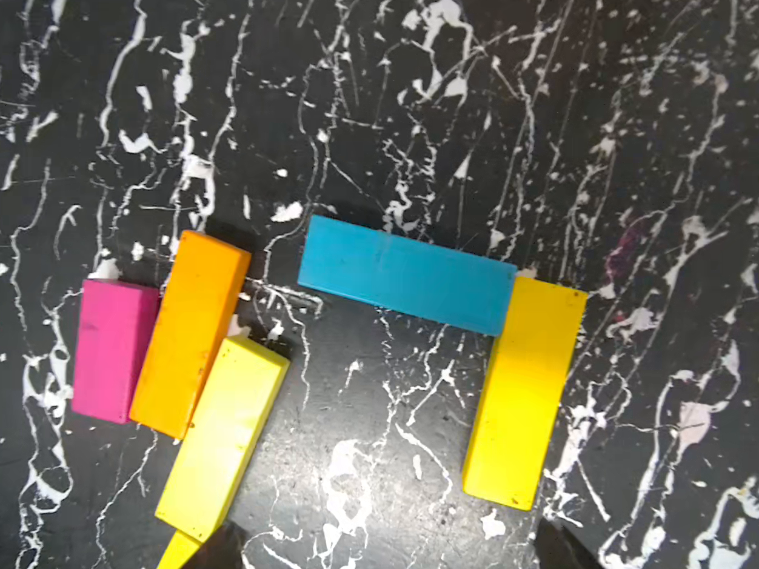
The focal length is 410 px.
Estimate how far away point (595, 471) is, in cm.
18.4
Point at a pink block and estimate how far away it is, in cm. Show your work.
Location: (116, 318)
Opposite edges: (98, 418), (123, 283)
Size in the image = sqrt((123 - 98)**2 + (418 - 283)**2) = 137 px
Physical size ~ 6.1 cm
Distance from the camera = focal length * physical size / size in the image = 410 * 6.1 / 137 = 18.3 cm
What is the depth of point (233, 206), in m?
0.193
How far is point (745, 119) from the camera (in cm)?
16.9
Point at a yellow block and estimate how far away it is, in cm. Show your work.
Location: (533, 348)
Opposite edges: (493, 500), (550, 284)
Size in the image = sqrt((550 - 493)**2 + (500 - 284)**2) = 223 px
Physical size ~ 8.8 cm
Distance from the camera = focal length * physical size / size in the image = 410 * 8.8 / 223 = 16.2 cm
